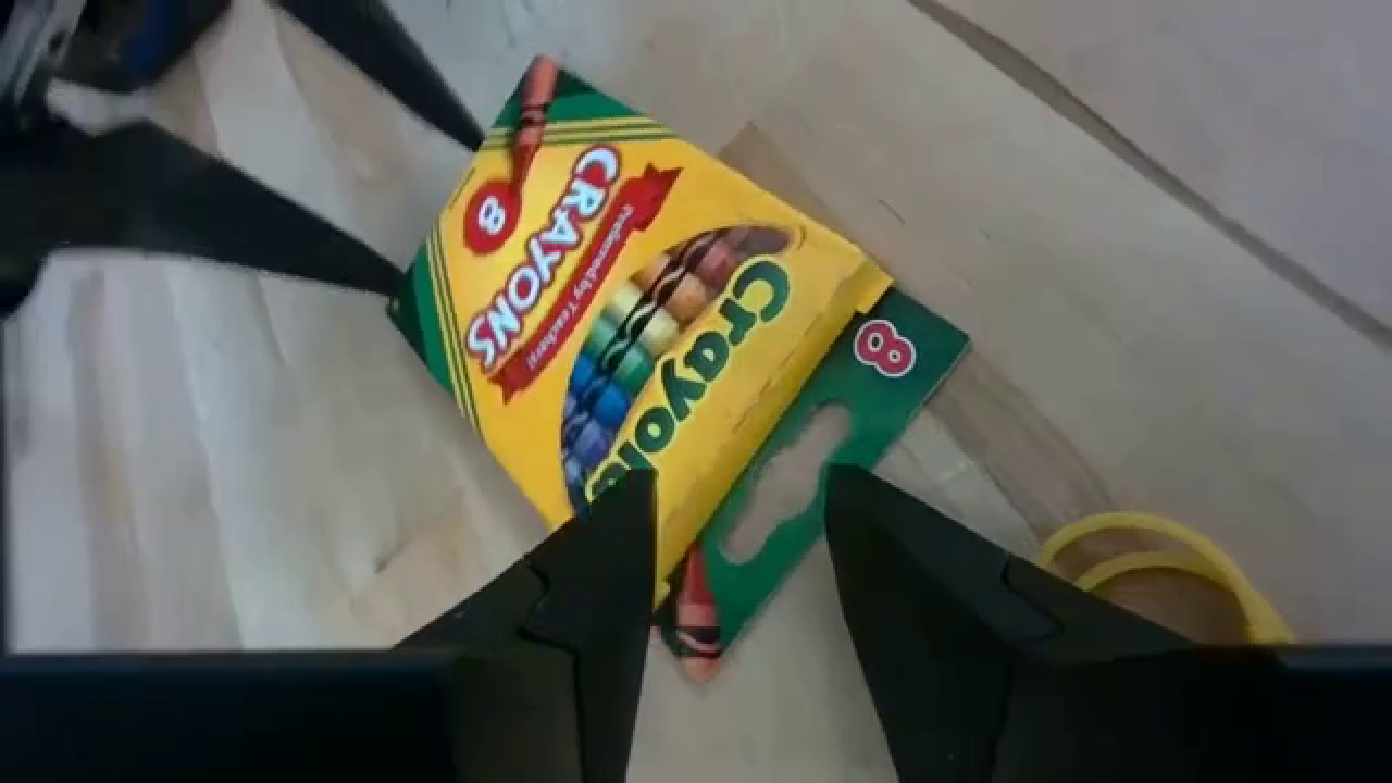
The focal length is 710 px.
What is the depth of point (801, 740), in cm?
10.6
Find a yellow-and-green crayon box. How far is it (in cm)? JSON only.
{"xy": [625, 305], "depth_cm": 12.0}
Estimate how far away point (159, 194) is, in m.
0.141
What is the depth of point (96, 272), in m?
0.281
